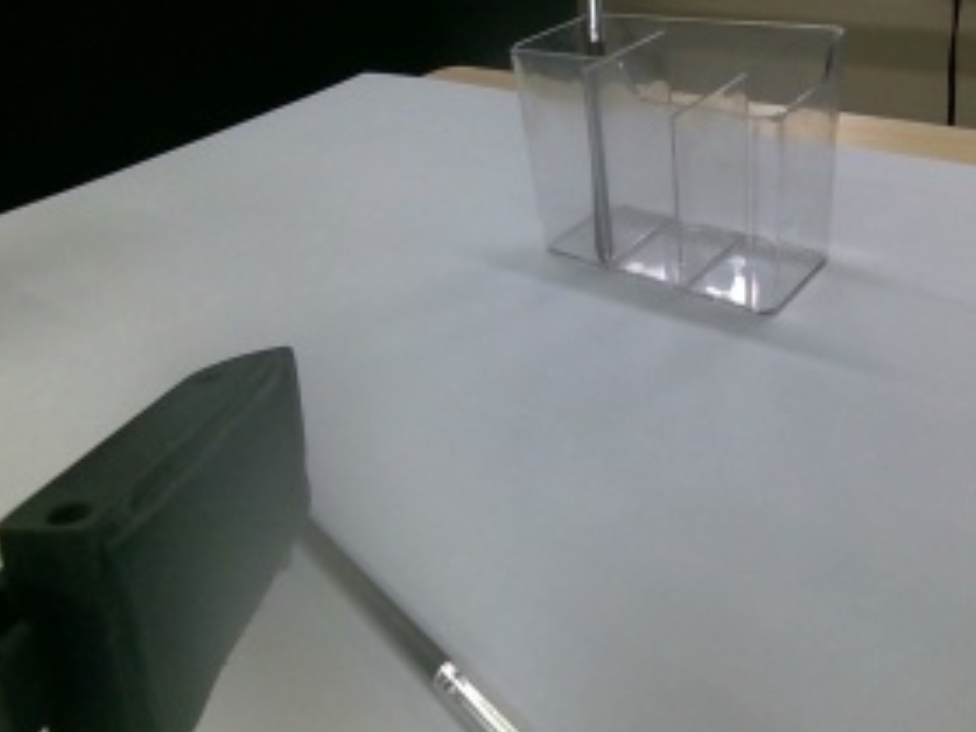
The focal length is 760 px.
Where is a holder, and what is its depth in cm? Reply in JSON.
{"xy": [690, 155], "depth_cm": 29.2}
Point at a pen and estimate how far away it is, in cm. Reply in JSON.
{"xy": [418, 653], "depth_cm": 20.4}
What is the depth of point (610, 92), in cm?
30.3
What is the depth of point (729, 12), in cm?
157.4
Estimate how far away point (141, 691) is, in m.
0.061
